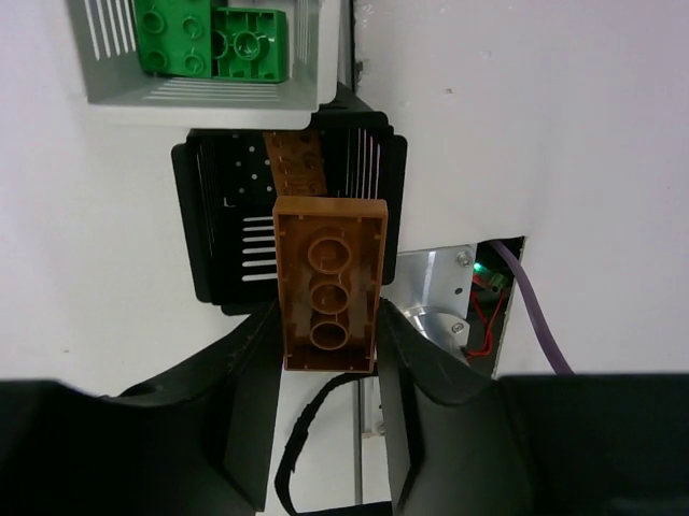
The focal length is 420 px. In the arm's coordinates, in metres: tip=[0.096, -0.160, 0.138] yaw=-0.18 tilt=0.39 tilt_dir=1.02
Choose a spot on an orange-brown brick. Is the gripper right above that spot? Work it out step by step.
Orange-brown brick: at (331, 239)
Spot straight below the gripper: (329, 310)
Offset right in the image: about 0.000 m
Offset up in the image: about 0.036 m
Image right, in the arm's axes = (cos(yaw), sin(yaw)) = (cos(-0.18), sin(-0.18)) = (0.984, -0.179)
Image up, in the arm's axes = (-sin(yaw), cos(yaw)) = (0.179, 0.984)
Move = offset right * image right + offset up * image up = 0.000 * (0.984, -0.179) + 0.036 * (0.179, 0.984) = (0.006, 0.035) m
New position = tip + move = (0.096, -0.160) + (0.006, 0.035) = (0.102, -0.125) m
Length of the move = sqrt(0.006^2 + 0.035^2) = 0.036 m
Lined up (within 0.02 m)? 0.036 >= 0.02, so no
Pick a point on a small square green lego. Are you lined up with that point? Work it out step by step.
Small square green lego: at (250, 43)
Spot straight below the gripper: (329, 310)
Offset right in the image: about -0.024 m
Offset up in the image: about 0.081 m
Image right, in the arm's axes = (cos(yaw), sin(yaw)) = (cos(-0.18), sin(-0.18)) = (0.984, -0.179)
Image up, in the arm's axes = (-sin(yaw), cos(yaw)) = (0.179, 0.984)
Move = offset right * image right + offset up * image up = -0.024 * (0.984, -0.179) + 0.081 * (0.179, 0.984) = (-0.009, 0.084) m
New position = tip + move = (0.096, -0.160) + (-0.009, 0.084) = (0.087, -0.076) m
Length of the move = sqrt((-0.009)^2 + 0.084^2) = 0.084 m
Lined up (within 0.02 m)? 0.084 >= 0.02, so no
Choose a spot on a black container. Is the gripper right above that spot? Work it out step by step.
Black container: at (226, 188)
Spot straight below the gripper: (329, 310)
Offset right in the image: about -0.048 m
Offset up in the image: about 0.000 m
Image right, in the arm's axes = (cos(yaw), sin(yaw)) = (cos(-0.18), sin(-0.18)) = (0.984, -0.179)
Image up, in the arm's axes = (-sin(yaw), cos(yaw)) = (0.179, 0.984)
Move = offset right * image right + offset up * image up = -0.048 * (0.984, -0.179) + 0.000 * (0.179, 0.984) = (-0.047, 0.009) m
New position = tip + move = (0.096, -0.160) + (-0.047, 0.009) = (0.049, -0.151) m
Length of the move = sqrt((-0.047)^2 + 0.009^2) = 0.048 m
Lined up (within 0.02 m)? 0.048 >= 0.02, so no
